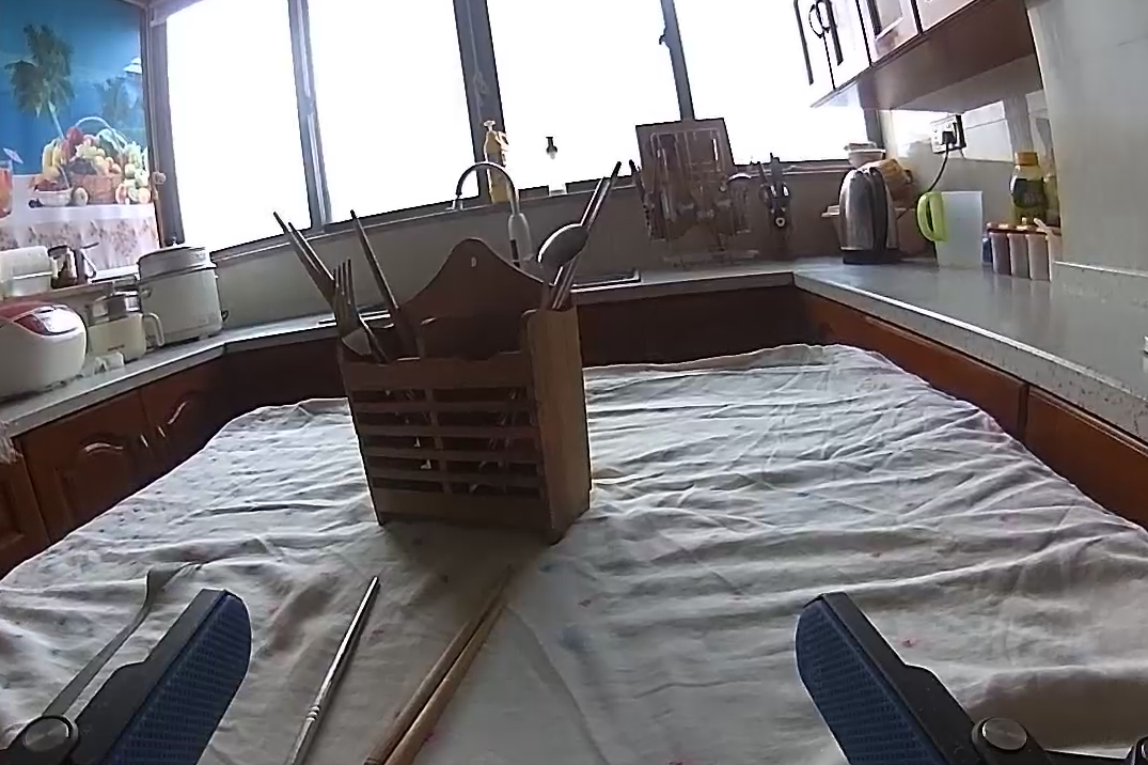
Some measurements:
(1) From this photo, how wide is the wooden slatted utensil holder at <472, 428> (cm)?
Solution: 15.7
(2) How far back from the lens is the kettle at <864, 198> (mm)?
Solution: 1309
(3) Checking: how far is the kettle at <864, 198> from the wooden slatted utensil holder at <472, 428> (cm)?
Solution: 131.8
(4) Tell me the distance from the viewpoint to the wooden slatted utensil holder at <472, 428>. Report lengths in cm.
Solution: 40.0
